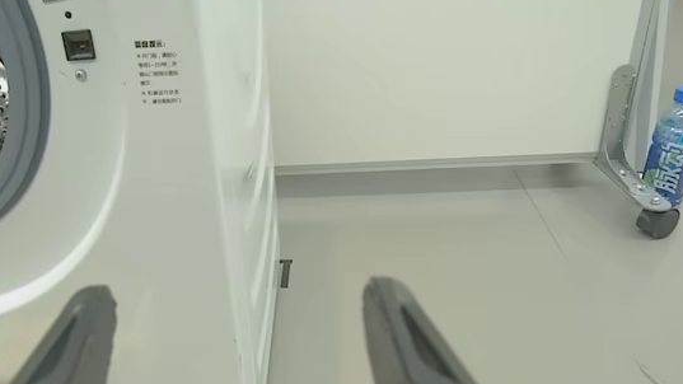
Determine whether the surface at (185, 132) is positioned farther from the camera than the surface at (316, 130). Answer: No.
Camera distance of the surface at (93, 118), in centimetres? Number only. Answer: 46.0
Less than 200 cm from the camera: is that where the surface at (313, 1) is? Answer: Yes.
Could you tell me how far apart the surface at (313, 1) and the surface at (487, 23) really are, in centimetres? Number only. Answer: 28.4
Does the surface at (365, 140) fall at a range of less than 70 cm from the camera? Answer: No.
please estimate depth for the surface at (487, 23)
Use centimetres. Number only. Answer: 108.0
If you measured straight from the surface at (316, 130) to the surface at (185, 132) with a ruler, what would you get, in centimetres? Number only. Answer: 69.9
